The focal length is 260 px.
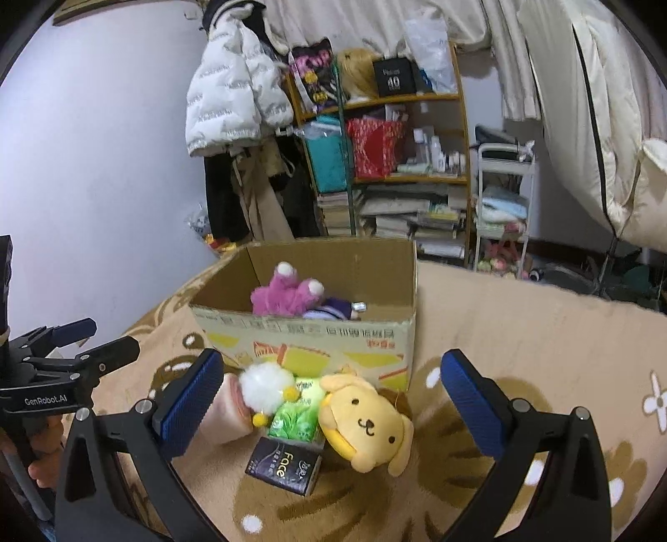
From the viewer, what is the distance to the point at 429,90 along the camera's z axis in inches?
28.56

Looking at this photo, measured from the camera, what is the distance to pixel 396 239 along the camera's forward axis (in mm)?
305

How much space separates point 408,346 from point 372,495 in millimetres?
147

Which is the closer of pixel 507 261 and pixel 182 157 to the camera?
pixel 507 261

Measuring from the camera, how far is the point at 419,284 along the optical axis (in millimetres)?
404

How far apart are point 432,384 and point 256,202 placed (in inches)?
45.31

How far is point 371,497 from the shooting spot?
0.167m

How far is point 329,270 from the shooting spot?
355 mm

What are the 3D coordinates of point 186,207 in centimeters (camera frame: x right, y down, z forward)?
(-77.0, -36.7, 116.6)

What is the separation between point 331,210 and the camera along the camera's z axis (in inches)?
44.68

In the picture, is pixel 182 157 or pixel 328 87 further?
pixel 182 157

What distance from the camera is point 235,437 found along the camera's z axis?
0.221m

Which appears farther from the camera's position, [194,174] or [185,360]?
[194,174]

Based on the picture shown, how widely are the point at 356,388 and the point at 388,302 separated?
167 millimetres

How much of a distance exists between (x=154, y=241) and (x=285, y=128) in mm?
838

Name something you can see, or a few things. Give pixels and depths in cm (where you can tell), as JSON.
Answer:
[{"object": "purple-pink plush", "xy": [288, 292], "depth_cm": 30.7}, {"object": "green tissue pack", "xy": [298, 419], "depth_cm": 21.6}, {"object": "white cart", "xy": [505, 200], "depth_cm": 72.8}, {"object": "white duvet", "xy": [592, 104]}, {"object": "pink pig plush", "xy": [227, 411], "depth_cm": 21.9}, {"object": "white fluffy plush", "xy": [267, 386], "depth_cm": 24.3}]

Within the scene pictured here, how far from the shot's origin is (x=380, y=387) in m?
0.253

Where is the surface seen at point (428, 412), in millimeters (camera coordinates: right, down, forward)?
(99, 140, 226)
